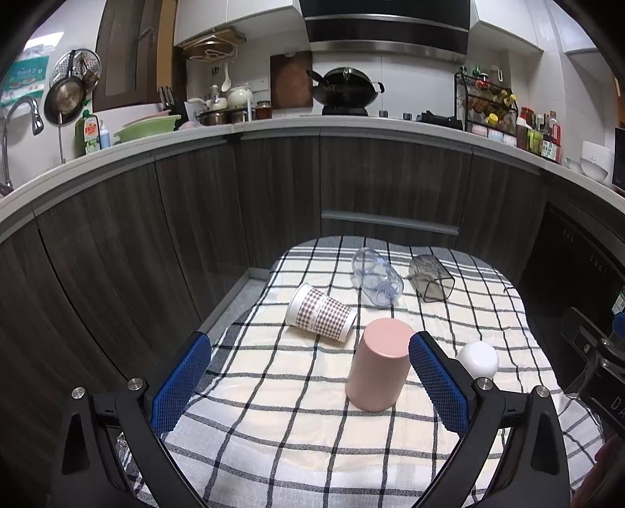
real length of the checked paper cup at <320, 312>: 0.095 m.
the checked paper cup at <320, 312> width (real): 0.061 m.
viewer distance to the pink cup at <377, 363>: 0.214 m.
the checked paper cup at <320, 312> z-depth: 0.335 m.
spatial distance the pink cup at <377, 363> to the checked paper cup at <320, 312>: 0.135 m.
